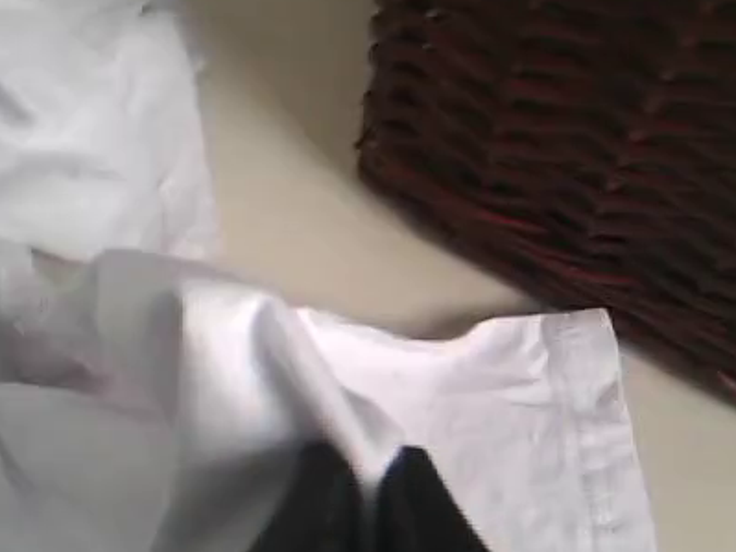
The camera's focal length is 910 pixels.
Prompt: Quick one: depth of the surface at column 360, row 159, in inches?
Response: 15.2 in

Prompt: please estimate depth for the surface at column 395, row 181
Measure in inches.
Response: 14.5 in

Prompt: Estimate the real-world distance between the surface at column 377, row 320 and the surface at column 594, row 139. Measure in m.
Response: 0.119 m

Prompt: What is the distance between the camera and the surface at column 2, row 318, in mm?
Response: 317 mm

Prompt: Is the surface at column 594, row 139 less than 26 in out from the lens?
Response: yes

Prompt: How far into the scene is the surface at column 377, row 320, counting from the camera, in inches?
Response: 14.3 in

